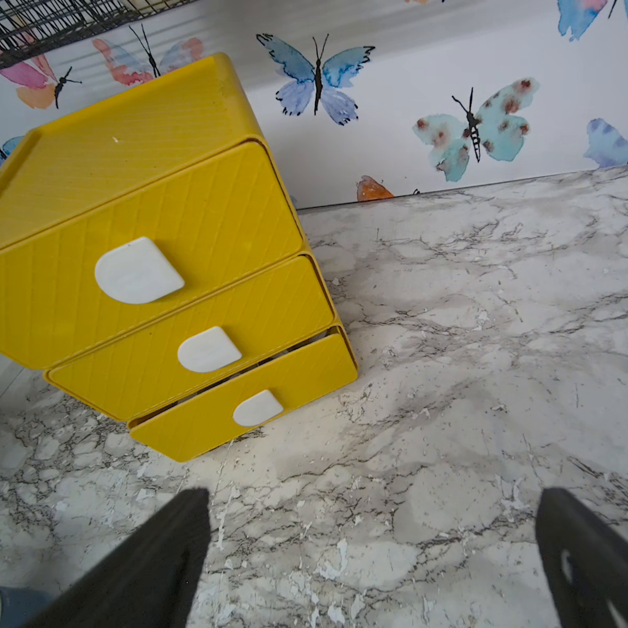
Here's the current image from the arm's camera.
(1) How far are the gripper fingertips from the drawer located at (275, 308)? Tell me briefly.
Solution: Roughly 7.0 in.
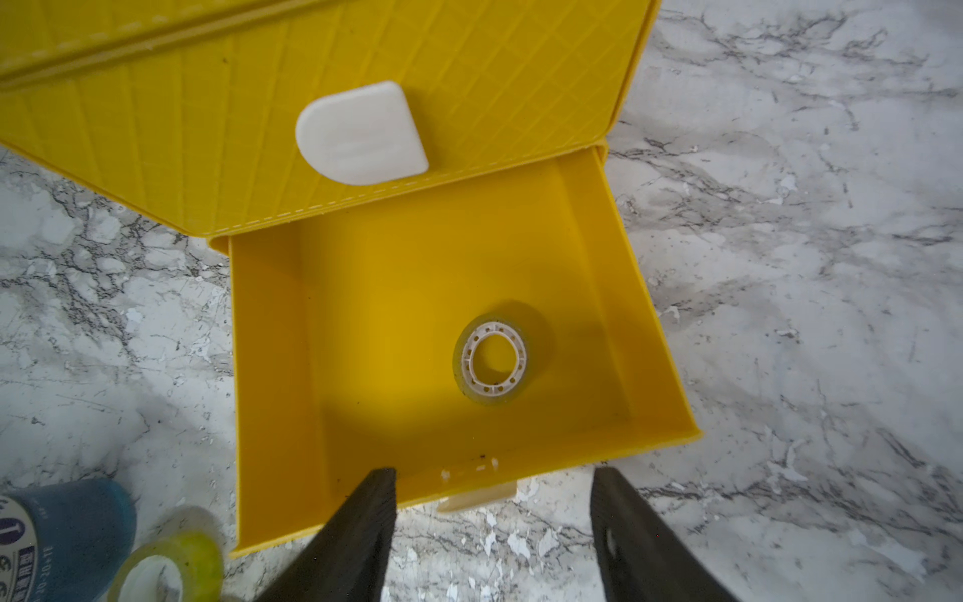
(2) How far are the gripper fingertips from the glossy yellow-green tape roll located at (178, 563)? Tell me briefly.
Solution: Roughly 7.5 in.
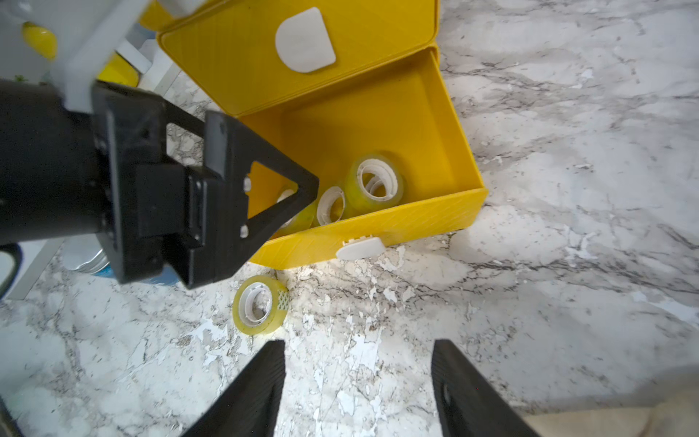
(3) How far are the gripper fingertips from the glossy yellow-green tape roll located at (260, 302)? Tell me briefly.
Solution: Roughly 6.7 in.
